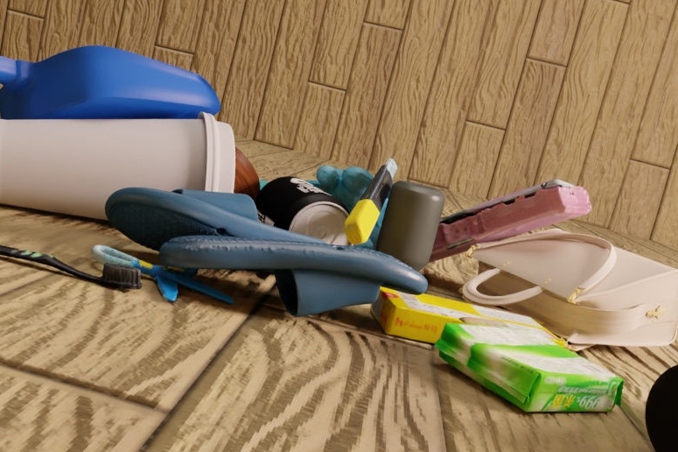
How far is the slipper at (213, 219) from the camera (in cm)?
71.5
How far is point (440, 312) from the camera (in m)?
0.68
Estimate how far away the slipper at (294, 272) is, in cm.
64.2
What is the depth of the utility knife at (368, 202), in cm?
85.5
